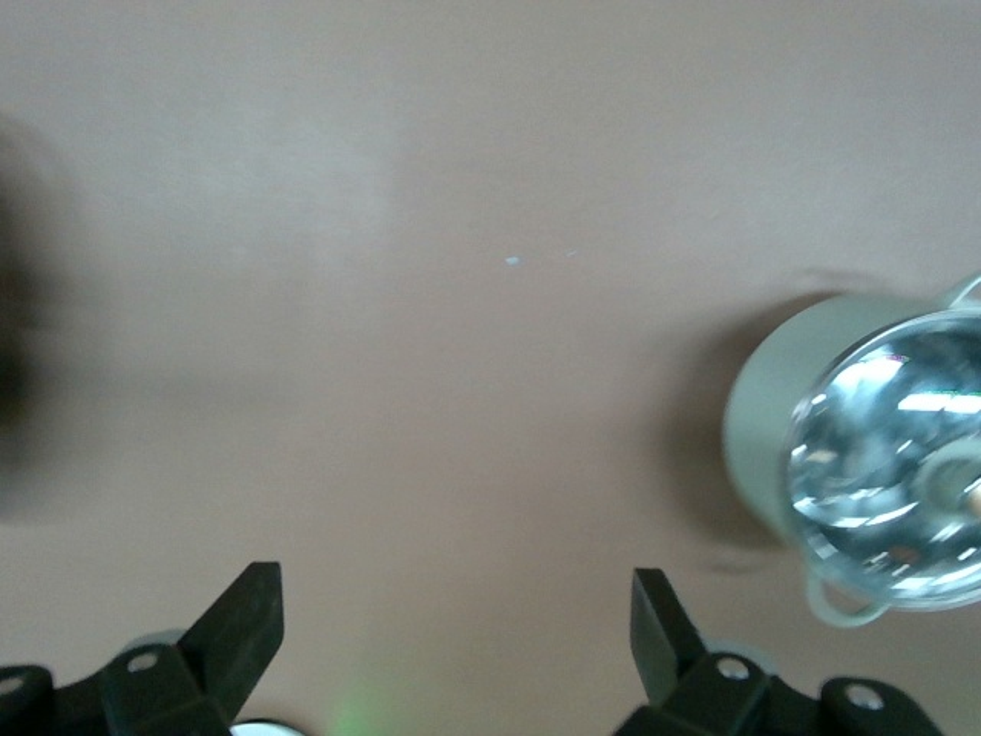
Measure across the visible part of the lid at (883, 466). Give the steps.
Actual size ≈ 21.3 cm
Edge pixels: (883, 330), (883, 601)
Size in the image = 601 - 330 = 271 px
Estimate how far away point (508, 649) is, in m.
0.644
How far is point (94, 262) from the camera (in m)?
0.563
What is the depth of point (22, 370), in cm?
58.7
